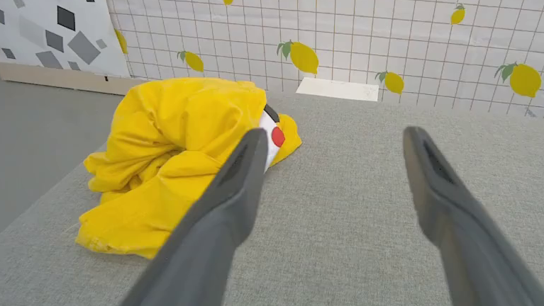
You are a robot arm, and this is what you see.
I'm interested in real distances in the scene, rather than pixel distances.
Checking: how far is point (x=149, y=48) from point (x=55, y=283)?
926 mm
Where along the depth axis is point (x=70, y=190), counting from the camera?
354 mm
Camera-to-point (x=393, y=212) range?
276 mm
